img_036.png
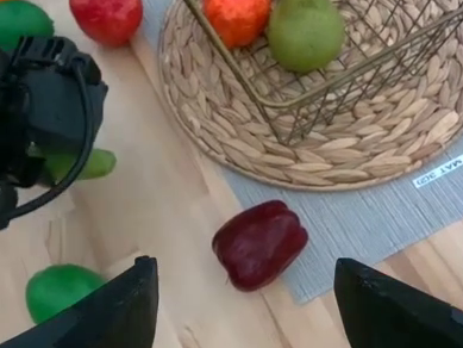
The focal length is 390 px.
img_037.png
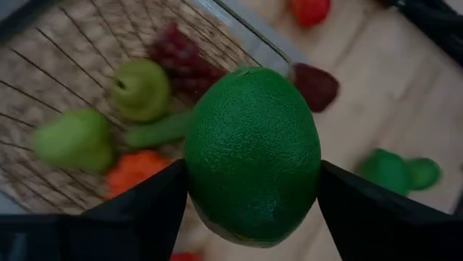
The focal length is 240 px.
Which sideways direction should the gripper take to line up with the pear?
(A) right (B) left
B

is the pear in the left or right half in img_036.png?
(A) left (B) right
B

